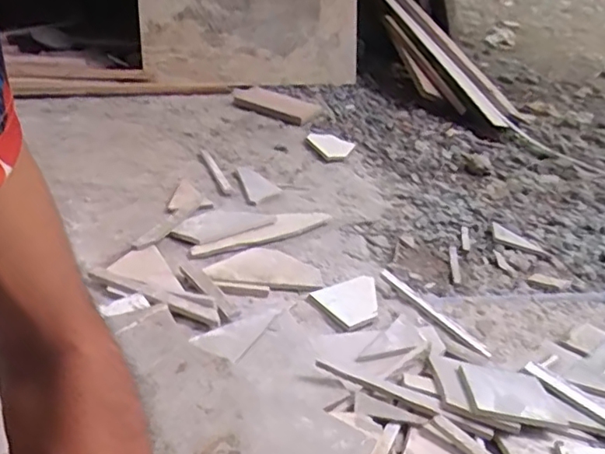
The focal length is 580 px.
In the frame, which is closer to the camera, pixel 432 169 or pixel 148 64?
pixel 432 169

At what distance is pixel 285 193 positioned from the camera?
1.077m

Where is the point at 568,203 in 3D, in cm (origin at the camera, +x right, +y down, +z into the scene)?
(57.6, -5.1, 126.5)

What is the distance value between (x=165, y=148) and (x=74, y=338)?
3.024 feet

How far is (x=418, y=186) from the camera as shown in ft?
3.978

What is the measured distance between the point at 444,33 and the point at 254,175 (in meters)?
0.877

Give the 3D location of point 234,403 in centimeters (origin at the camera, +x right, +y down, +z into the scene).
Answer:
(-6.7, 17.2, 57.0)

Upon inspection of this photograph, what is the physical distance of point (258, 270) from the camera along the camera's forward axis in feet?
2.800

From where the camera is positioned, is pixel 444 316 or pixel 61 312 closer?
pixel 61 312

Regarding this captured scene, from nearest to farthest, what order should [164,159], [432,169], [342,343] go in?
[342,343] → [164,159] → [432,169]

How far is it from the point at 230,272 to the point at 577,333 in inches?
19.68

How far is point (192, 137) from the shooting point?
4.201 ft

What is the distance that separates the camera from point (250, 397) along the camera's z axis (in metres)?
0.597

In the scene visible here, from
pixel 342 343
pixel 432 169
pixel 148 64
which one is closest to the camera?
pixel 342 343

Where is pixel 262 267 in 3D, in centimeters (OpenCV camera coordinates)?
(-5.9, 5.9, 86.4)

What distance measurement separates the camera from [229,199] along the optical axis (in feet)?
3.428

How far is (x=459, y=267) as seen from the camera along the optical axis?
3.227ft

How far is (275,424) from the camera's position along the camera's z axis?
56.4cm

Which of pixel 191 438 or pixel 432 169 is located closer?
pixel 191 438

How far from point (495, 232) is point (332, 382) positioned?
0.568 meters

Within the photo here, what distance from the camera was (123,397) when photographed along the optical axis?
1.135ft

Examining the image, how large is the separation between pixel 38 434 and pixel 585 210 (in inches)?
47.27

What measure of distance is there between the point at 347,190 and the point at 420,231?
16.7cm
